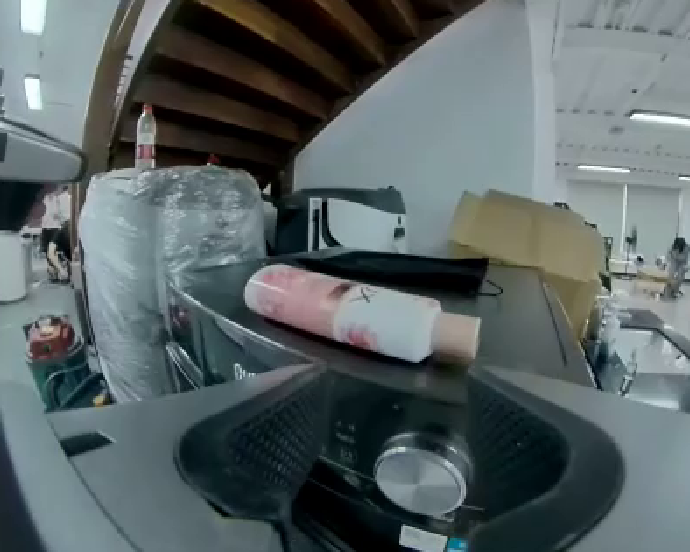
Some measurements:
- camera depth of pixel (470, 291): 36.4 centimeters
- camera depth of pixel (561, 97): 206.0 centimeters
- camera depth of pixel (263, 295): 25.1 centimeters
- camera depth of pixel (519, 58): 98.0 centimeters
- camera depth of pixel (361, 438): 18.2 centimeters
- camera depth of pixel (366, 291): 21.5 centimeters
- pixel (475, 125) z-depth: 123.1 centimeters
